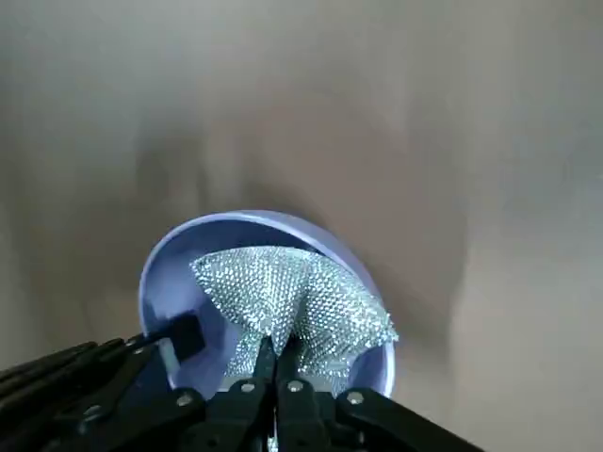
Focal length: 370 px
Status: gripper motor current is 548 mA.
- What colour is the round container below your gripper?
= It is a light purple-blue colour.
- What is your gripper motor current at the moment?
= My gripper motor current is 548 mA.
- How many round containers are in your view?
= There is one round container.
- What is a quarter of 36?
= It's 9.
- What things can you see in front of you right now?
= I can see a round container, a sparkly piece of material, my black gripper and a plain, smooth surface.
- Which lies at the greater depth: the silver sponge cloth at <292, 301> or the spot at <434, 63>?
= spot at <434, 63>
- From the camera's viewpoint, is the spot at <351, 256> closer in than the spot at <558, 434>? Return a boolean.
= True
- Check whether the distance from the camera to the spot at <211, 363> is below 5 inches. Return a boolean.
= False
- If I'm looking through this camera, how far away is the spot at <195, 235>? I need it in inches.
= 7.4
